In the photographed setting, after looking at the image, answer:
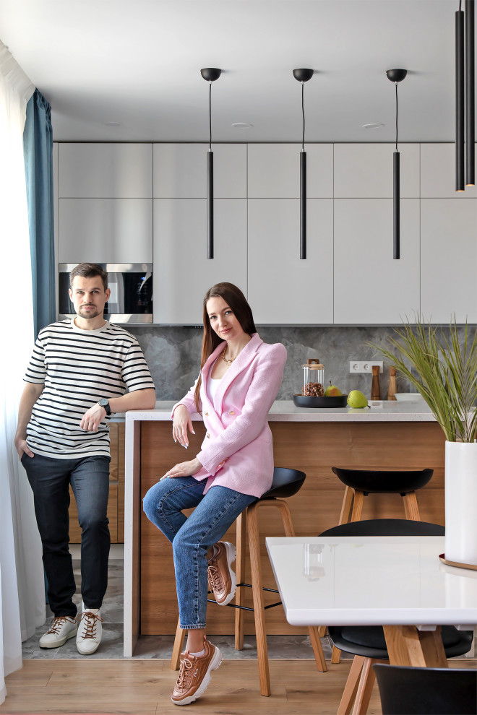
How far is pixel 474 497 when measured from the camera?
132 centimetres

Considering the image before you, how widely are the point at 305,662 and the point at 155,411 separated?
1.15 m

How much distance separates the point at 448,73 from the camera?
10.3ft

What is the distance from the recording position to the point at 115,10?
256cm

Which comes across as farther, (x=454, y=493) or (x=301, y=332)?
(x=301, y=332)

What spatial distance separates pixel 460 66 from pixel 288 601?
1320 mm

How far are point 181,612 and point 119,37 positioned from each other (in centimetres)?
236

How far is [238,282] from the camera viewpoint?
4.19 m

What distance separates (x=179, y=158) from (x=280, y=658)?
3.03 meters

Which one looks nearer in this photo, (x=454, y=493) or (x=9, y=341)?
(x=454, y=493)

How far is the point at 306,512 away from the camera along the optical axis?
2719 millimetres

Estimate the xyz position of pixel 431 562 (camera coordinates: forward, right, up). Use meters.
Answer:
(1.35, 0.41, -0.43)

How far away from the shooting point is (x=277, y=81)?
324 centimetres

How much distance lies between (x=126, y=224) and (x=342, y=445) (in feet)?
7.34

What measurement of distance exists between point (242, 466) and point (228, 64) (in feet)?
6.38

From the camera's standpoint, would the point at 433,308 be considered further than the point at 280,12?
Yes

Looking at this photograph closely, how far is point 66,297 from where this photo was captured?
13.7ft

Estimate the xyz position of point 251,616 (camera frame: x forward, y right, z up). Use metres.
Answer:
(2.72, 0.06, -1.10)

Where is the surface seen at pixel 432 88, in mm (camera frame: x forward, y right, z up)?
(3334, 1008, 1398)

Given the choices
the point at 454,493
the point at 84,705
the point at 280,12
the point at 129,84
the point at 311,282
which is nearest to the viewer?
the point at 454,493

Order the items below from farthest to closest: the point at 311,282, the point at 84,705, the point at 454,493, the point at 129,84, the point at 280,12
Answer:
the point at 311,282
the point at 129,84
the point at 280,12
the point at 84,705
the point at 454,493

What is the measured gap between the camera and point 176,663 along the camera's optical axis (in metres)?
2.41

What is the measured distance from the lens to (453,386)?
1.34 meters
